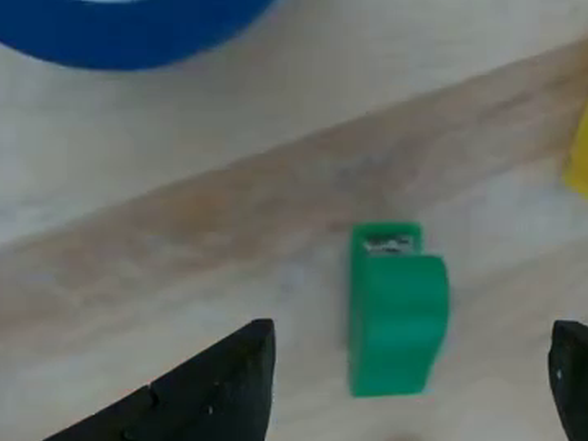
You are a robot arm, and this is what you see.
From the lens, the blue tape roll at x=90, y=0 is about 3 in away.
Looking through the camera, the point at x=515, y=232 is about 5 in away.
Comparing the point at x=159, y=402 and the point at x=190, y=167, the smaller distance from the camera belongs to the point at x=159, y=402.
Relative to the camera, the point at x=216, y=407 sits at a depth of 3 in.
